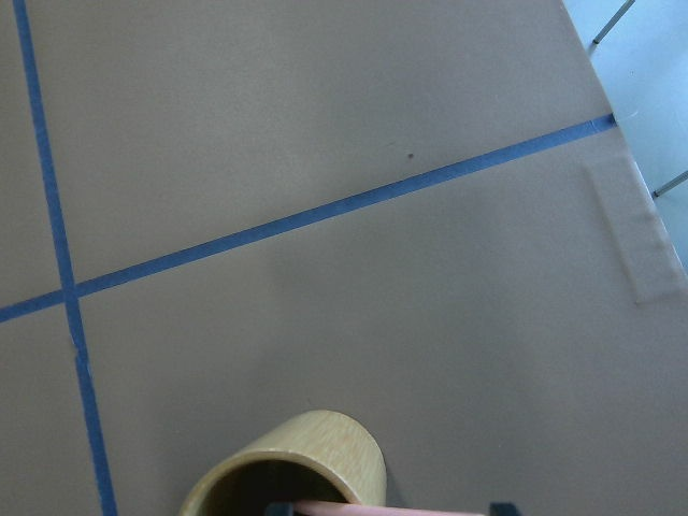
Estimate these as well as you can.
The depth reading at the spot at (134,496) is 33cm.
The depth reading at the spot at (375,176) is 35cm.
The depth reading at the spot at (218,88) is 38cm.
